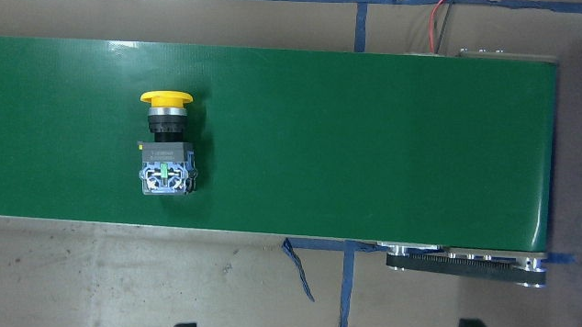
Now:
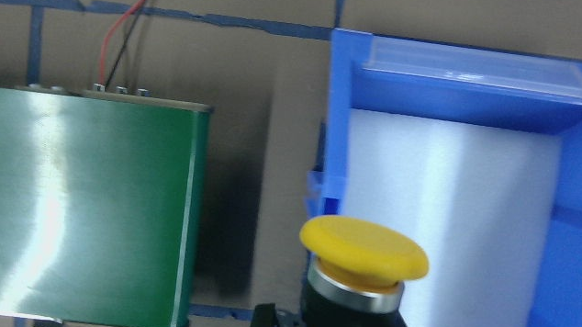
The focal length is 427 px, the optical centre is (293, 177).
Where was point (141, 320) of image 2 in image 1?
[510, 243]
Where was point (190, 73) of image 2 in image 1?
[490, 49]
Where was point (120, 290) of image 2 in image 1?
[491, 218]
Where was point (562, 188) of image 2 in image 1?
out of view
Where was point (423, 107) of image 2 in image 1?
out of view
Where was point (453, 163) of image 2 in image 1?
out of view
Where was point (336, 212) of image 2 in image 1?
out of view
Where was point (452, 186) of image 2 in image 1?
out of view
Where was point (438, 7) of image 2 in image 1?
out of view
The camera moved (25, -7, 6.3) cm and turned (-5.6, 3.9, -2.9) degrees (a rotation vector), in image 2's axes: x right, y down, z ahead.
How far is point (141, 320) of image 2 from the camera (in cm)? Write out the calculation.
Match in image 1: (510, 243)
Lens distortion: small
Without the rotation = (510, 243) rotated by (5.6, -3.9, 2.9) degrees = (470, 209)
Parallax in x = 470 - 141 = 329 px
Pixels from centre = 470 - 293 = 177 px
Depth = (focal length · move right - pixels from centre · move ahead) / parallax = (427 · 25 - 177 · 6.3) / 329 = (10675 - 1115.1) / 329 = 9559.9 / 329 = 29.1 cm
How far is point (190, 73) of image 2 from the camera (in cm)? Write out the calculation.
Match in image 1: (490, 49)
Lens distortion: small
Without the rotation = (490, 49) rotated by (5.6, -3.9, 2.9) degrees = (469, 16)
Parallax in x = 469 - 190 = 279 px
Pixels from centre = 469 - 293 = 176 px
Depth = (focal length · move right - pixels from centre · move ahead) / parallax = (427 · 25 - 176 · 6.3) / 279 = (10675 - 1108.8) / 279 = 9566.2 / 279 = 34.3 cm
